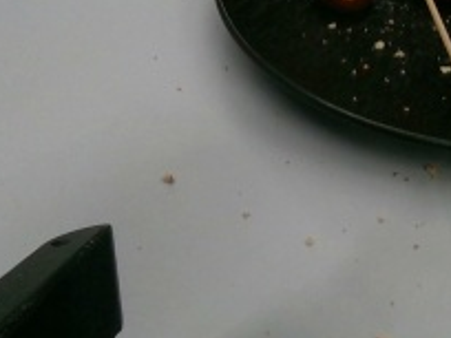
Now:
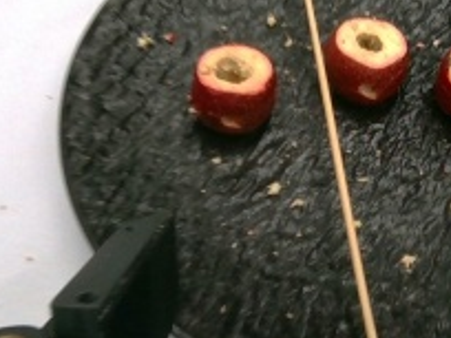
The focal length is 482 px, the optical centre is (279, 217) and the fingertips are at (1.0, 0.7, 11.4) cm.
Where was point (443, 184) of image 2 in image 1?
out of view
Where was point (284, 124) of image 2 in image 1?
[382, 10]
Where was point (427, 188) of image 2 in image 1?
out of view
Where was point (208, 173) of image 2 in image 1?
[327, 33]
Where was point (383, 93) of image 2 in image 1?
out of view
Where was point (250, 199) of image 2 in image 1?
[364, 51]
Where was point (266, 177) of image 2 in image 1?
[373, 38]
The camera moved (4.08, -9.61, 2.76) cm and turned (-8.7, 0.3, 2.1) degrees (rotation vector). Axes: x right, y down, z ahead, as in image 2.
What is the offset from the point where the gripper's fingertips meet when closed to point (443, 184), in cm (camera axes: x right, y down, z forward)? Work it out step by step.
Match in image 1: out of view, so can't triangulate
Depth by eye ~ 16.8 cm
Right of the camera = (x - centre x) * depth / focal length = (443 - 279) * 16.8 / 482 = 5.7 cm
Down from the camera = (y - centre y) * depth / focal length = (184 - 217) * 16.8 / 482 = -1.2 cm
Offset = (right, down, depth) - fingertips = (5.7, -1.2, 16.8) - (1.0, 0.7, 11.4) = (4.7, -1.9, 5.4) cm
Between the fingers? no
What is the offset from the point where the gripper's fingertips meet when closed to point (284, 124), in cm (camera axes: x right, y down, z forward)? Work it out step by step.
Match in image 1: (382, 10)
Lens distortion: small
Without the rotation = (382, 10) rotated by (8.7, -0.3, -2.1) degrees = (378, -87)
Parallax in y = -87 - 124 = -211 px
Pixels from centre = -87 - 217 = -304 px
Depth = (focal length * move down - pixels from centre * move ahead) / parallax = (482 * (-9.61) - (-304) * 2.76) / (-211) = (-4632.02 - (-839.04)) / (-211) = -3792.98 / (-211) = 18.0 cm
Right of the camera = (x - centre x) * depth / focal length = (284 - 279) * 18.0 / 482 = 0.2 cm
Down from the camera = (y - centre y) * depth / focal length = (124 - 217) * 18.0 / 482 = -3.5 cm
Offset = (right, down, depth) - fingertips = (0.2, -3.5, 18.0) - (1.0, 0.7, 11.4) = (-0.8, -4.2, 6.6) cm
Between the fingers? no
